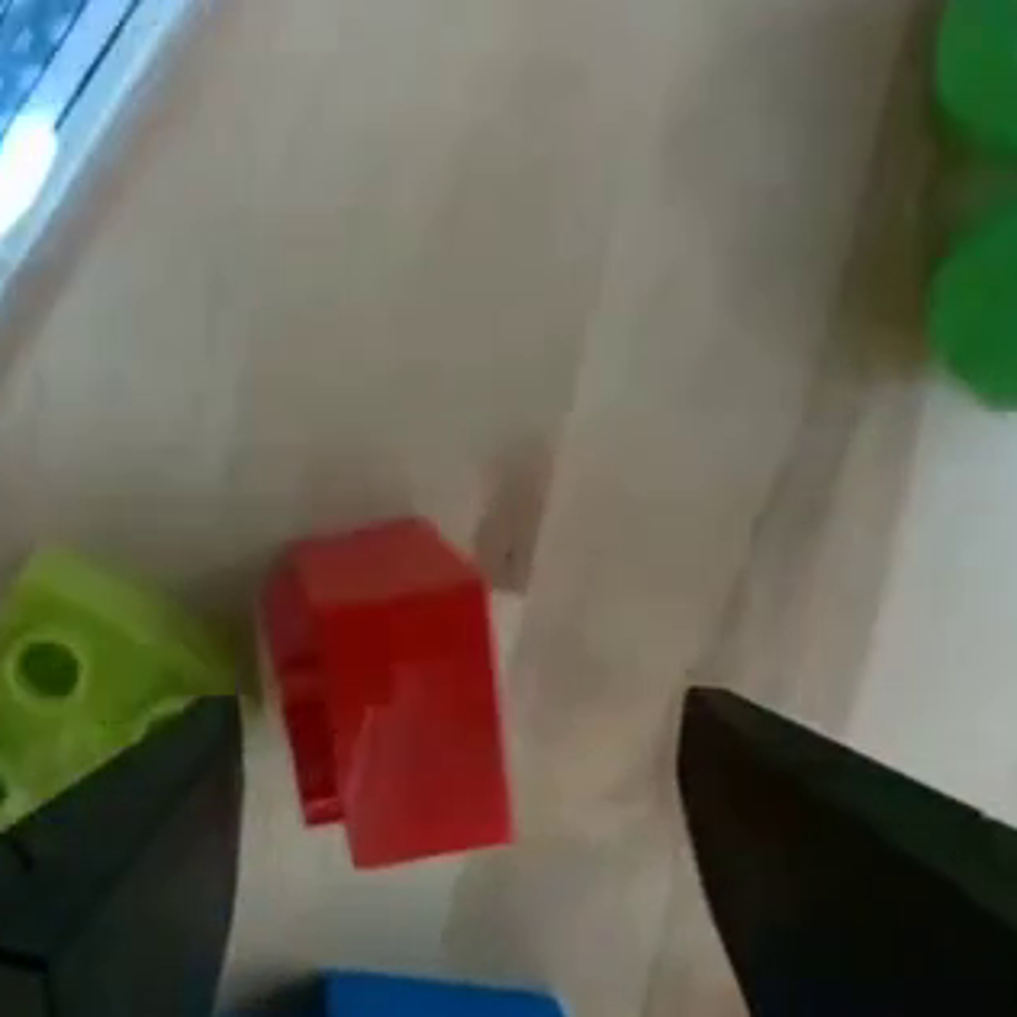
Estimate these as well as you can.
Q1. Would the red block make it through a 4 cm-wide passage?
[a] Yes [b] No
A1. a

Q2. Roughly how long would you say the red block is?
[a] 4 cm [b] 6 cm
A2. a

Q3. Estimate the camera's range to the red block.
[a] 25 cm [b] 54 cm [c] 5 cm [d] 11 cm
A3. d

